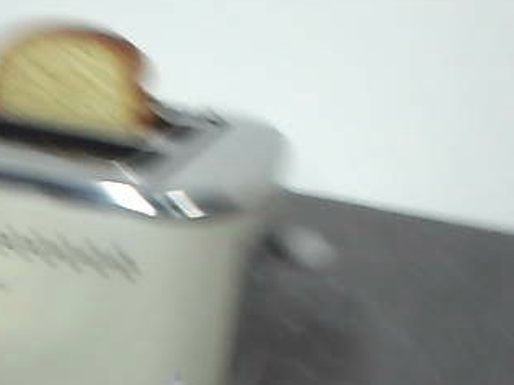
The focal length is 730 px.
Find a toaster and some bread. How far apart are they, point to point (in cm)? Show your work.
Toaster: at (25, 276), depth ≈ 35.2 cm
Bread: at (69, 75), depth ≈ 36.6 cm
Offset in the image plane ≈ 10.2 cm
Depth offset = 36.6 - 35.2 = 1.4 cm
Total distance = sqrt(offset in the image plane^2 + depth offset^2) = sqrt(10.2^2 + 1.4^2) = 10.3 cm
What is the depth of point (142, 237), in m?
0.324
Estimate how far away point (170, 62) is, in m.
0.747
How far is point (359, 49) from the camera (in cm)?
68.6
